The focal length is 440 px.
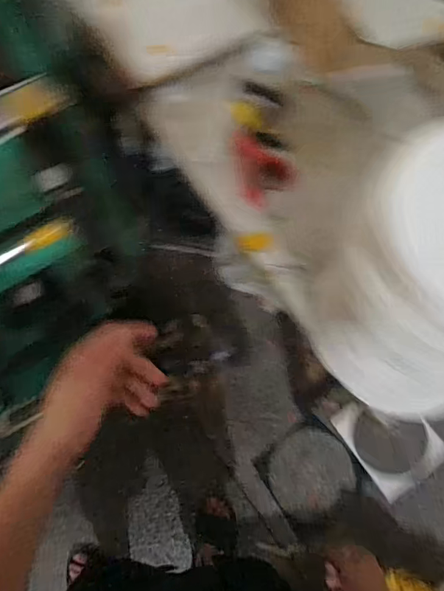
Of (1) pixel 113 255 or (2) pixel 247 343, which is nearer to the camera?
(1) pixel 113 255

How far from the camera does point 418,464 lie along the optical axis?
4.847 ft

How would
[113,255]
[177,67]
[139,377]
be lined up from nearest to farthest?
[139,377]
[177,67]
[113,255]

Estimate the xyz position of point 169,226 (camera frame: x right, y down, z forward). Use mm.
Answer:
(-171, -226, 1415)

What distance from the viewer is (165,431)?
1442mm

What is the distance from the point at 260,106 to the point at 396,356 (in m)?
0.679

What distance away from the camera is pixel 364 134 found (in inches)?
40.10

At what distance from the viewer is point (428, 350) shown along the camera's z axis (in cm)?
62.5

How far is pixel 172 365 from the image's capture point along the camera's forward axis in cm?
146.9

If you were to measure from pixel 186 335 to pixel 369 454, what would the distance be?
0.684m

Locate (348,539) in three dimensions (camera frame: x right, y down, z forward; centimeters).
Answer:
(36.8, 71.3, 141.2)

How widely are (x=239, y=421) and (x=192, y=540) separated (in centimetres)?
36.1

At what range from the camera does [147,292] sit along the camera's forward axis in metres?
1.417

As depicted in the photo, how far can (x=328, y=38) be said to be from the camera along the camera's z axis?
2.981ft

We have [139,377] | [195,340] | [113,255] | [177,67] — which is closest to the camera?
[139,377]

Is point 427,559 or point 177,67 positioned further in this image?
point 427,559

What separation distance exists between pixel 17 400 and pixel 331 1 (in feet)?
4.024

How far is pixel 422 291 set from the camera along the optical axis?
2.010 feet

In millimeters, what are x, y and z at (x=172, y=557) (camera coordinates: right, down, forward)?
(-147, 751, 1355)

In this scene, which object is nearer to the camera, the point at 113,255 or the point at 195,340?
the point at 113,255

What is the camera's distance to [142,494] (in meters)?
1.399

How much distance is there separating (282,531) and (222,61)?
4.295 feet

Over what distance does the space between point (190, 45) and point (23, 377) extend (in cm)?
95.6
